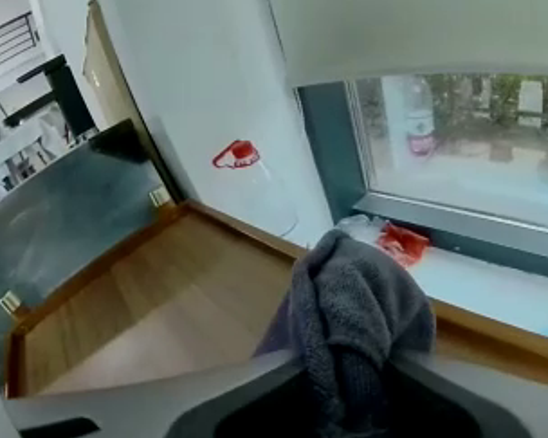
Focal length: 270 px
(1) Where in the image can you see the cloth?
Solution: column 350, row 325
